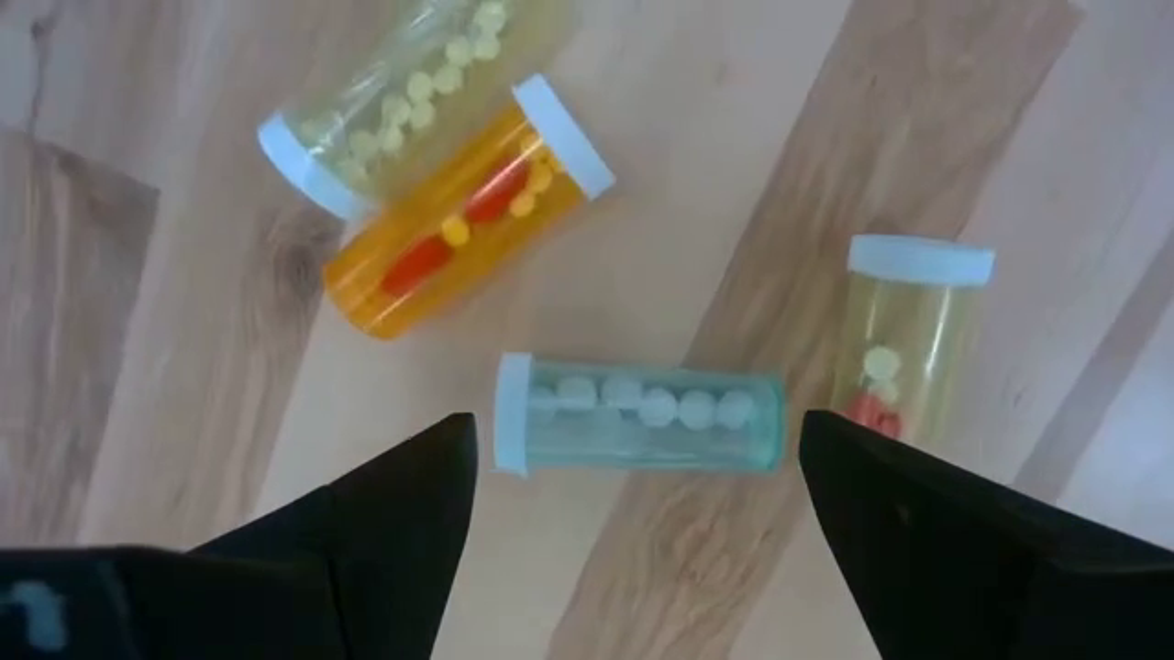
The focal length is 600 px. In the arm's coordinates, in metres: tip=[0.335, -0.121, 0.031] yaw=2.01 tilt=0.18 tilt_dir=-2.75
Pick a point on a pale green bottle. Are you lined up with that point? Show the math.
Pale green bottle: at (639, 417)
Going straight down, the gripper lands at: (636, 403)
Gap right in the picture ≈ 0.001 m
Gap up in the picture ≈ -0.003 m
Picture right, in the arm's axes = (cos(yaw), sin(yaw)) = (cos(2.01), sin(2.01)) = (-0.425, 0.905)
Picture up, in the arm's axes = (-sin(yaw), cos(yaw)) = (-0.905, -0.425)
Move = gap right × picture right + gap up × picture up = 0.001 × (-0.425, 0.905) + (-0.003) × (-0.905, -0.425) = (0.002, 0.002) m
Target = tip + move = (0.335, -0.121) + (0.002, 0.002) = (0.337, -0.119) m
Length of the move = √(0.002² + 0.002²) = 0.003 m
Lined up (within 0.02 m)? 0.003 < 0.02, so yes
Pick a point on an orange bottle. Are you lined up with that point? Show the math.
Orange bottle: at (466, 217)
Going straight down, the gripper lands at: (636, 403)
Gap right in the picture ≈ -0.037 m
Gap up in the picture ≈ 0.042 m
Picture right, in the arm's axes = (cos(yaw), sin(yaw)) = (cos(2.01), sin(2.01)) = (-0.425, 0.905)
Picture up, in the arm's axes = (-sin(yaw), cos(yaw)) = (-0.905, -0.425)
Move = gap right × picture right + gap up × picture up = -0.037 × (-0.425, 0.905) + 0.042 × (-0.905, -0.425) = (-0.022, -0.051) m
Target = tip + move = (0.335, -0.121) + (-0.022, -0.051) = (0.313, -0.172) m
Length of the move = √((-0.022)² + (-0.051)²) = 0.056 m
Lined up (within 0.02 m)? 0.056 ≥ 0.02, so no
